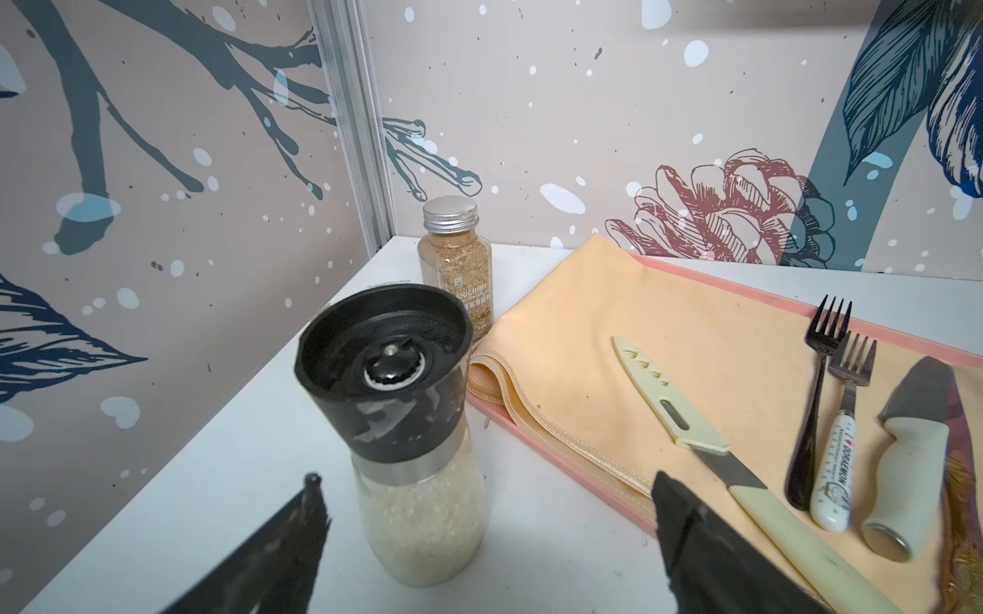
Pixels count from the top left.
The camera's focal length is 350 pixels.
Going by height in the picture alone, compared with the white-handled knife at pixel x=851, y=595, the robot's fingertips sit higher.
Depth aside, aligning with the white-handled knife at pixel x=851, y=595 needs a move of 6 in to the right and 3 in down.
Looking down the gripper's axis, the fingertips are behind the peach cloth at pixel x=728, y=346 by 7 in.
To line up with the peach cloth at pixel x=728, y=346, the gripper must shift right.
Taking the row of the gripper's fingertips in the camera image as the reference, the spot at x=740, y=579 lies below it.
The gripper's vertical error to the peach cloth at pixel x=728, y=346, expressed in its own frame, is 3 in down.
